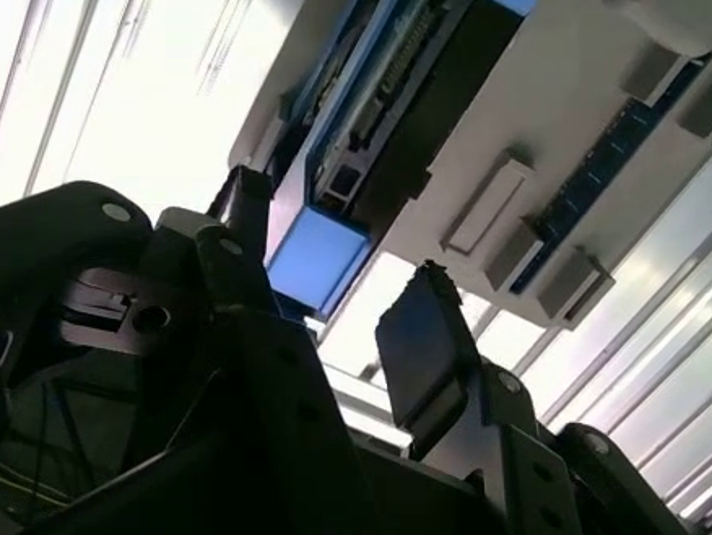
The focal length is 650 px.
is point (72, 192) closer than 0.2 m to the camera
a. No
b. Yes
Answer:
b
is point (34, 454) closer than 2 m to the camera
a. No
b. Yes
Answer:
b
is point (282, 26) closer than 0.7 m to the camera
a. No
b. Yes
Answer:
b
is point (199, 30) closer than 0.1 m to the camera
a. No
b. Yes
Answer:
a
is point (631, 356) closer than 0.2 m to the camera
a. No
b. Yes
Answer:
a
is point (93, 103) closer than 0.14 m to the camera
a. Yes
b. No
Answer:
b
